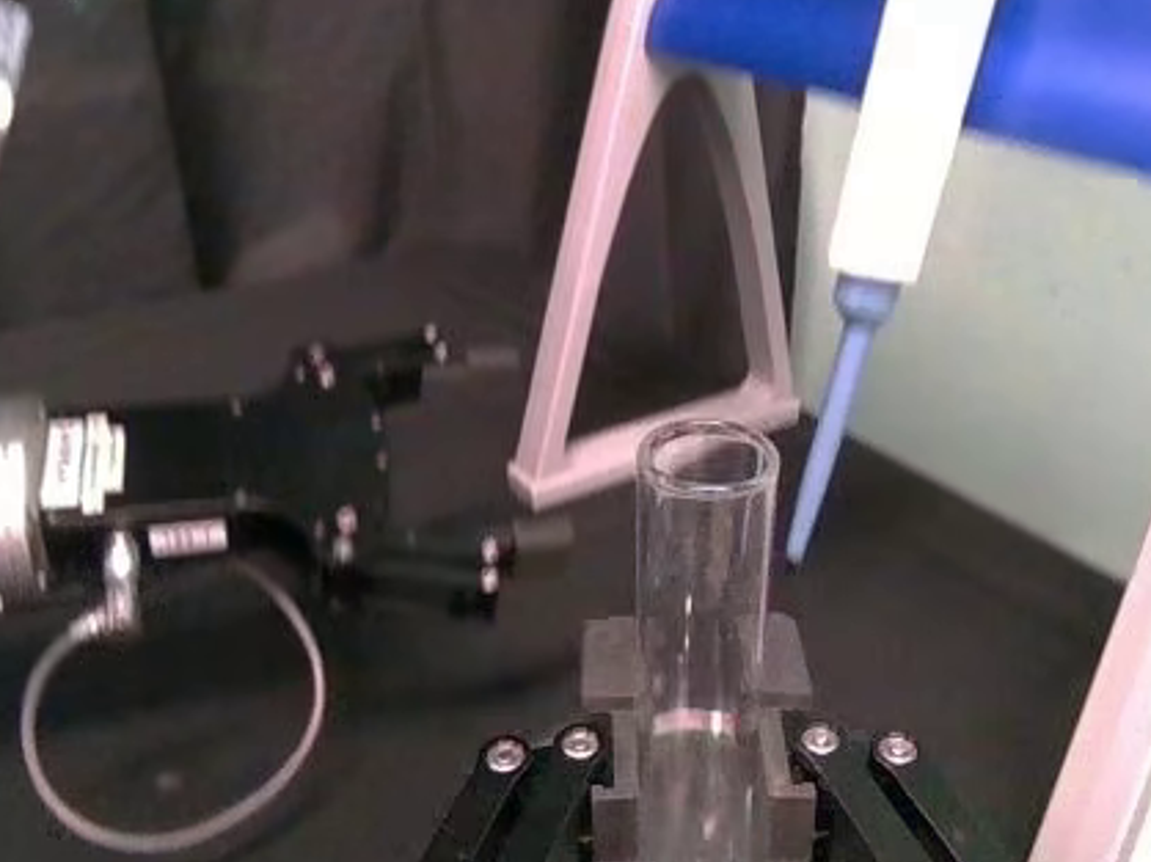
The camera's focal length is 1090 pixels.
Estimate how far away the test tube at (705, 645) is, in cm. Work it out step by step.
True size ≈ 1.6 cm
Endpoints: (640, 645), (761, 645)
Apparent size = 761 - 640 = 121 px
Distance from the camera = focal length * true size / apparent size = 1090 * 1.6 / 121 = 14.4 cm
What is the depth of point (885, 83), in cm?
30.8
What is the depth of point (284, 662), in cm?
40.6
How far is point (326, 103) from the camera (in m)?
0.734
